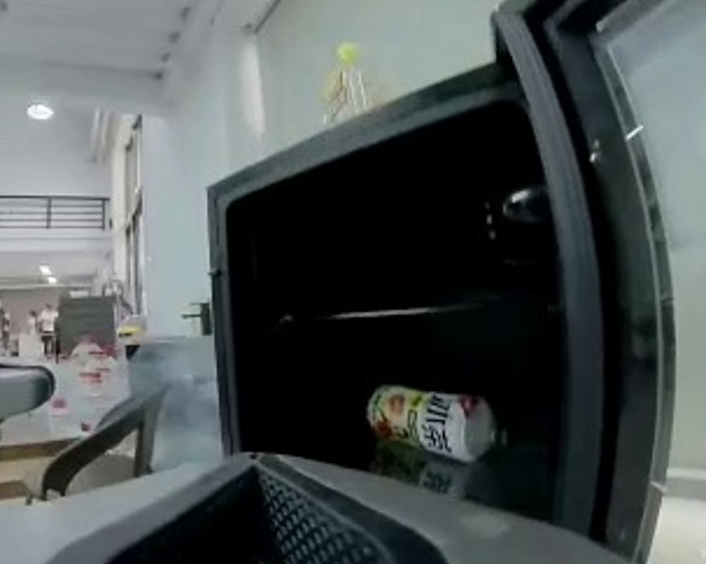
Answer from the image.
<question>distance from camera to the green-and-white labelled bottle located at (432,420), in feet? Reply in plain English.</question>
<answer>1.6 ft or so.</answer>
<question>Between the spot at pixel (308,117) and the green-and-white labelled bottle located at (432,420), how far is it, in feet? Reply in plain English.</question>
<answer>About 5.1 ft, straight-line.</answer>
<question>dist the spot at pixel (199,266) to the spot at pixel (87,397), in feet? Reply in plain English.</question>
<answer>It's about 3.7 ft.</answer>
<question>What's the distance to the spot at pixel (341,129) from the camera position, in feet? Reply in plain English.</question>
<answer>1.1 ft or so.</answer>
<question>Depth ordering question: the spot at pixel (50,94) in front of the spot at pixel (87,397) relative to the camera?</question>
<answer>No</answer>
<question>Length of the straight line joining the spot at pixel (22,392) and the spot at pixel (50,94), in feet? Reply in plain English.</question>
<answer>They're about 10.9 ft apart.</answer>
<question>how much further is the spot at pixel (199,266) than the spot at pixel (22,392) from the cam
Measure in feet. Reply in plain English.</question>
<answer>6.6 ft behind.</answer>
